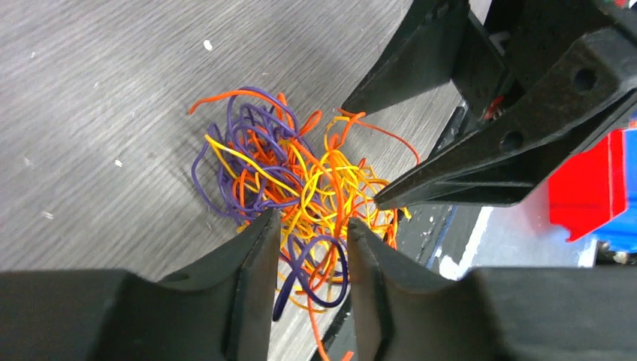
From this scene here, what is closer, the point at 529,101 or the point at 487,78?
the point at 529,101

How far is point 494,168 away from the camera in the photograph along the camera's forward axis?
6.43 inches

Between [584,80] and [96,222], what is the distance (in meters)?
0.20

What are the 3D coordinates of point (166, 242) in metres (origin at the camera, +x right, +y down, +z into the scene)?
(-0.078, 0.032, 0.166)

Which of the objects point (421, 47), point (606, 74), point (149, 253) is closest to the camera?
point (606, 74)

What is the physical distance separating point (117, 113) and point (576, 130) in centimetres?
20.0

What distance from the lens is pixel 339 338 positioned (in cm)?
23.8

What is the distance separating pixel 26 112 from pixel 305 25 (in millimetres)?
166

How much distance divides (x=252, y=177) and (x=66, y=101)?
0.09 m

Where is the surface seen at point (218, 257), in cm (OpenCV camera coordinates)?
(-2.8, 2.1, 9.0)

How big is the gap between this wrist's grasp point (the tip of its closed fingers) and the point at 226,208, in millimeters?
62

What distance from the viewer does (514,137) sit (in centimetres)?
13.3

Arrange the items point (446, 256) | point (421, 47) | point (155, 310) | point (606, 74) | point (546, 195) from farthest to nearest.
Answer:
point (546, 195) > point (446, 256) > point (421, 47) > point (606, 74) > point (155, 310)

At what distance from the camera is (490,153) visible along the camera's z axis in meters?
0.14

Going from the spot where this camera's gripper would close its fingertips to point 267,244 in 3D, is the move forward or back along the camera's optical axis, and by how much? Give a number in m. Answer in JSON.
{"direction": "back", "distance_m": 0.041}

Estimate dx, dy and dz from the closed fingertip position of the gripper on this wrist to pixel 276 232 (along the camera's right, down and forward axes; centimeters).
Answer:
(-1.4, 0.2, -1.7)

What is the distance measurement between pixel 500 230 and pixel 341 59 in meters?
0.31

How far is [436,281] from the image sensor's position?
0.07m

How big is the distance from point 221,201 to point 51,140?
82mm

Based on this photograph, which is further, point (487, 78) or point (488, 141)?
point (487, 78)

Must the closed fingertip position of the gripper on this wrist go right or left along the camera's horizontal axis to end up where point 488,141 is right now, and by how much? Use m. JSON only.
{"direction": "right", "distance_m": 0.077}

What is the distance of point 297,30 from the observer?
0.22m

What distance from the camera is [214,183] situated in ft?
0.60

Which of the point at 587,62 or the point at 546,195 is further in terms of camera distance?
the point at 546,195

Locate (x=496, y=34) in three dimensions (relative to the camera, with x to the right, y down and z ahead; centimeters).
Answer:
(9.4, -7.7, 17.0)

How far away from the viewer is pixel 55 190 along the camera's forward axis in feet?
0.46

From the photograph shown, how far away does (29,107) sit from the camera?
0.440 ft
